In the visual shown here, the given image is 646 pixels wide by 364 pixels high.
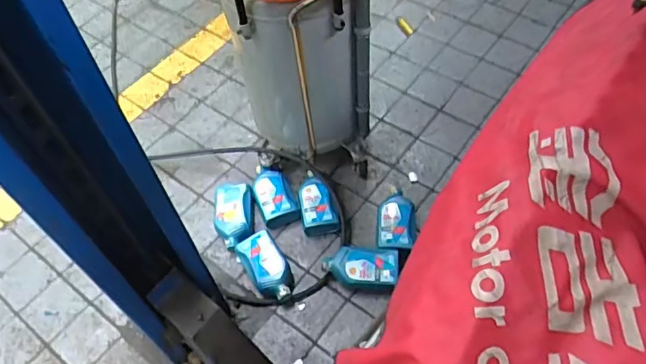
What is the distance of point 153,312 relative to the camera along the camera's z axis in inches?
47.16

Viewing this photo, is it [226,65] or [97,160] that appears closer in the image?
[97,160]

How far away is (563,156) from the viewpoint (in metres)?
0.582

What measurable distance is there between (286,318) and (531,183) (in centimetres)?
100.0

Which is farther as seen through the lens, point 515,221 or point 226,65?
point 226,65

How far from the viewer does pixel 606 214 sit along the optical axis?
22.76 inches

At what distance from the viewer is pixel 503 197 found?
603 mm

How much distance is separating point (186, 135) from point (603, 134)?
1339 mm

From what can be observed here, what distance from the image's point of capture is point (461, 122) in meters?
1.575

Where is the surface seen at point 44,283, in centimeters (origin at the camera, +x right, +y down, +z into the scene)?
(-80.3, 29.2, 153.8)

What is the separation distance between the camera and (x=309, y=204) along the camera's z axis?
5.023 feet

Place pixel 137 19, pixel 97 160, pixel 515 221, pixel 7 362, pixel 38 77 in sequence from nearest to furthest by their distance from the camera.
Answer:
1. pixel 515 221
2. pixel 38 77
3. pixel 97 160
4. pixel 7 362
5. pixel 137 19

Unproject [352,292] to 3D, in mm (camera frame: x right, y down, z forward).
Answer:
(82, 302, 1459)

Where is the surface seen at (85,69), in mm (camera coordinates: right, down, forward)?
(-320, -152, 722)

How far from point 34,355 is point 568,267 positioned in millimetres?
1412

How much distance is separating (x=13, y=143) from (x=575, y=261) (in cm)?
81.5

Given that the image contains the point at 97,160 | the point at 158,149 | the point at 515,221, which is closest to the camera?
the point at 515,221

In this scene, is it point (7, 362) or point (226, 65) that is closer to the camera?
point (7, 362)

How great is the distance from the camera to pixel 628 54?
592mm

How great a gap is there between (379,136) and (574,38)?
3.166 feet

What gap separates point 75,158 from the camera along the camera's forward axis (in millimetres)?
877

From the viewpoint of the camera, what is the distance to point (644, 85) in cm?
59.3

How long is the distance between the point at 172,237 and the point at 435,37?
1.036 m
